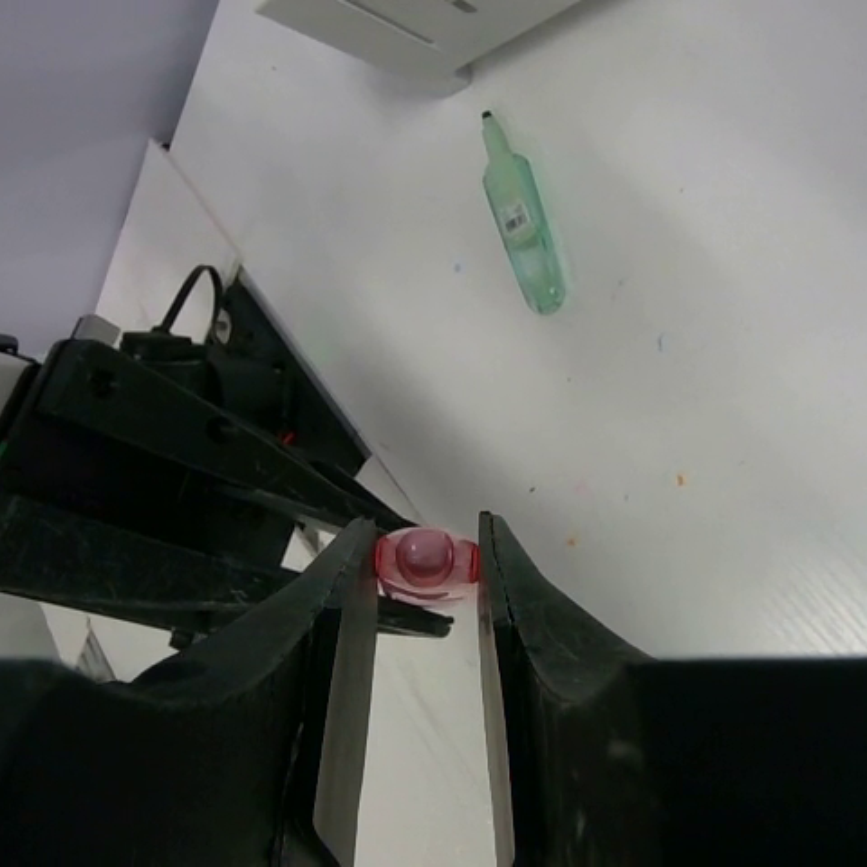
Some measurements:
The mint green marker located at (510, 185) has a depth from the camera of 36.9 centimetres.
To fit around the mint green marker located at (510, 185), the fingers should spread 2.4 centimetres.
